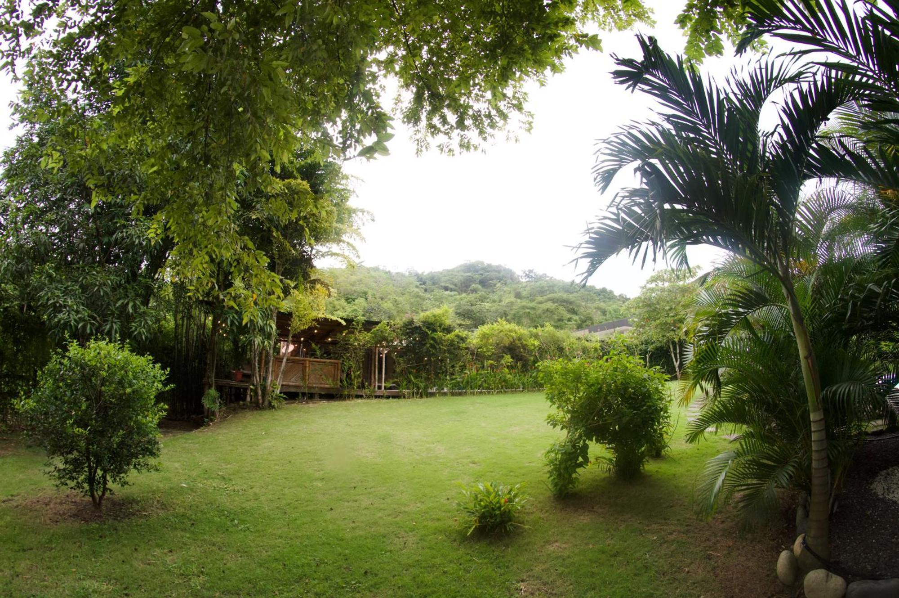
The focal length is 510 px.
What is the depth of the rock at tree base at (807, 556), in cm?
326.2
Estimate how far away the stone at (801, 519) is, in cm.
365.2
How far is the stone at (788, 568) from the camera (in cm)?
330.7
